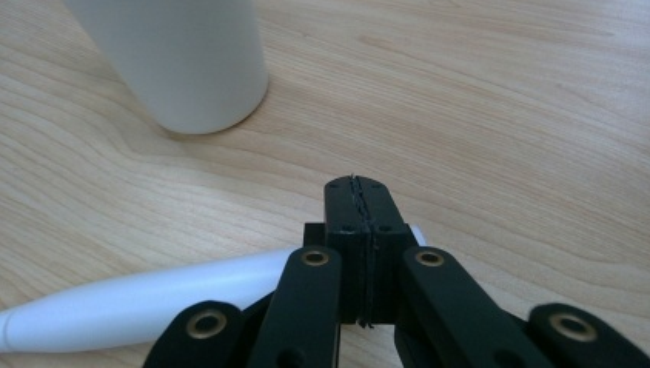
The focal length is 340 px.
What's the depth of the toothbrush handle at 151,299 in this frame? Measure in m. About 0.096 m.
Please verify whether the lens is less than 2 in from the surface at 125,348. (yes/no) No.
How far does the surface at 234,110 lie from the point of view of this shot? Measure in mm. About 171 mm.
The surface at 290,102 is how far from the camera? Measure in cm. About 18.8 cm.
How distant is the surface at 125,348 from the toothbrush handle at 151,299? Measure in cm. About 2.8 cm.
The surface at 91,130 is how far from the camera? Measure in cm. About 18.7 cm.
